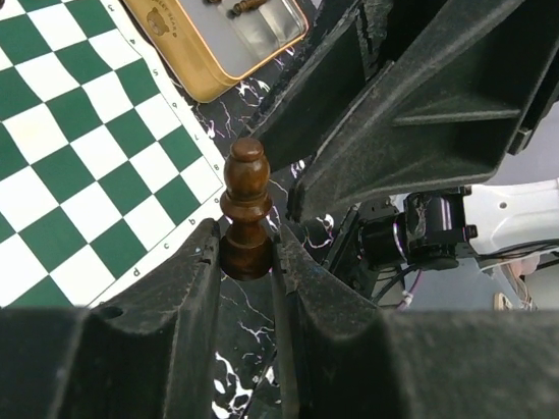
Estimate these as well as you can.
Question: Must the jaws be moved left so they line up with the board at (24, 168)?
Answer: yes

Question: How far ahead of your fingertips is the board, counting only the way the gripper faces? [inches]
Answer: about 5.2 in

